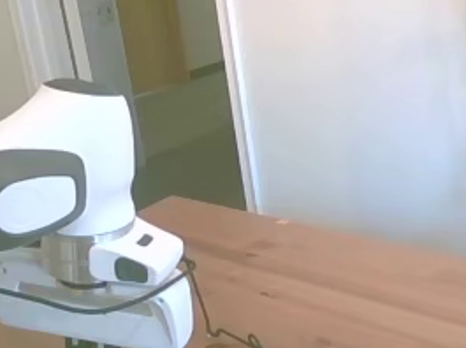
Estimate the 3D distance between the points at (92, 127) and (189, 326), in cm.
21.7
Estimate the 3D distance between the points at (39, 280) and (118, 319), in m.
0.086
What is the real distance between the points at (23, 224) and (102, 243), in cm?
9.0
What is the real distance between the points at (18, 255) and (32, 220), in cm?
14.4
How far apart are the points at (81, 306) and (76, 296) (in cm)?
1.1
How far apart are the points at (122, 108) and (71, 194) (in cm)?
9.0
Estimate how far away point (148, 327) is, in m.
0.650
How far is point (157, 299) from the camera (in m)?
0.631
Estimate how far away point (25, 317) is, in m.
0.681
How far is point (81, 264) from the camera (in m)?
0.620
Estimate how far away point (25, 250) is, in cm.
67.8
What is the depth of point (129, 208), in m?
0.643
